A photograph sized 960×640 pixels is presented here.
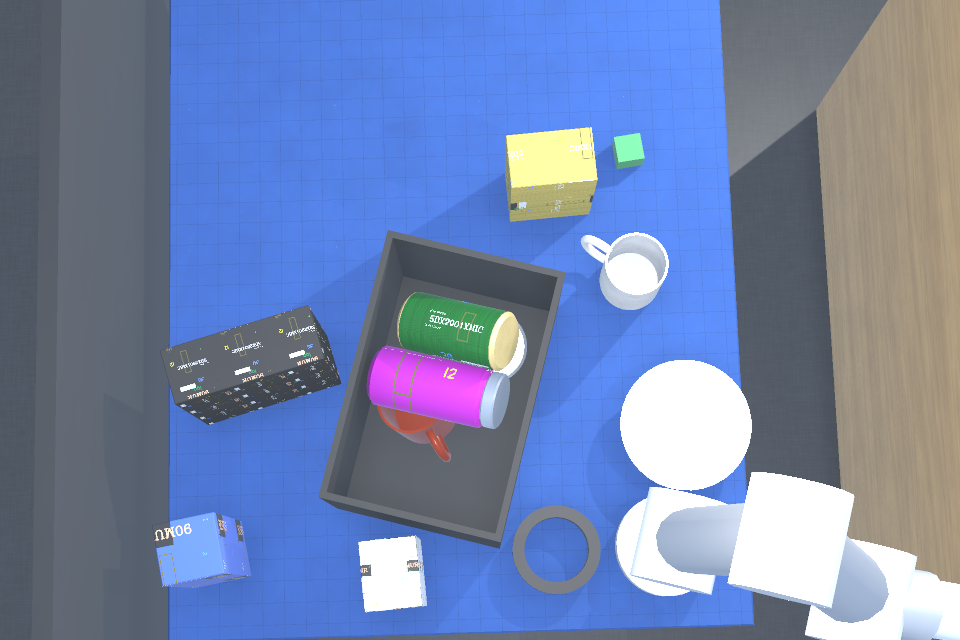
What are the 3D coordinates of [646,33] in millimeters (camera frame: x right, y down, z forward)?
(209, -359, 2077)

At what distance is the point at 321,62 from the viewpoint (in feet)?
6.803

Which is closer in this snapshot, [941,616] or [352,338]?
[941,616]

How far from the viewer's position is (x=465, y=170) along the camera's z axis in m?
2.049

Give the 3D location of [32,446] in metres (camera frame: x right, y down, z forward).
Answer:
(-0.771, 0.218, 2.853)

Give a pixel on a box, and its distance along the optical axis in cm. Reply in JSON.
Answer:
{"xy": [201, 551], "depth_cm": 177.1}

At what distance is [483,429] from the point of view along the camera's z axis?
1.992 m

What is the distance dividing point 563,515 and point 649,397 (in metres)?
0.177

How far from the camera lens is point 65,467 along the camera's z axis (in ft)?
5.390

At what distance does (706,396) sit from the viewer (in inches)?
78.43

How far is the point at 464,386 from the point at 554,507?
244mm

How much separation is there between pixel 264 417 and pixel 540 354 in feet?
1.302

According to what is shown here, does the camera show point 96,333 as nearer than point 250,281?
Yes

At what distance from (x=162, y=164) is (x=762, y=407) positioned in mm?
1179

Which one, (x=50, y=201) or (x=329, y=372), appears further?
(x=329, y=372)

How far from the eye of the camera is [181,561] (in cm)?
177.0

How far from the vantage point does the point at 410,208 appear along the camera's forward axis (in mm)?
2041

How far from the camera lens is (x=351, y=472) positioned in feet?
6.462
